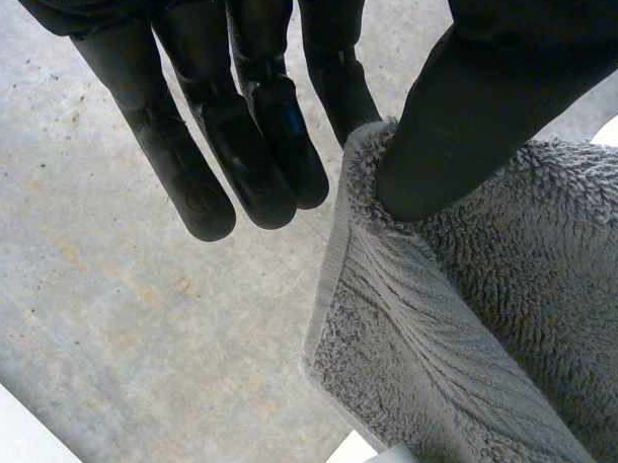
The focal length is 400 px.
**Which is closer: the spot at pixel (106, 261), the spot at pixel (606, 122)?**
The spot at pixel (106, 261).

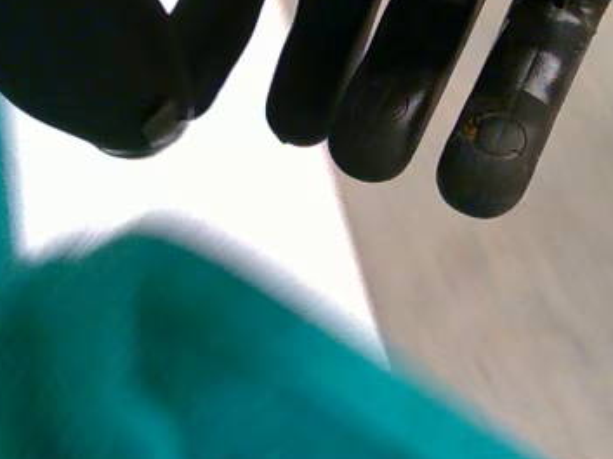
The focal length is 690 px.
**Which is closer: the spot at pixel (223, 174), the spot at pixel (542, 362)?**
The spot at pixel (223, 174).

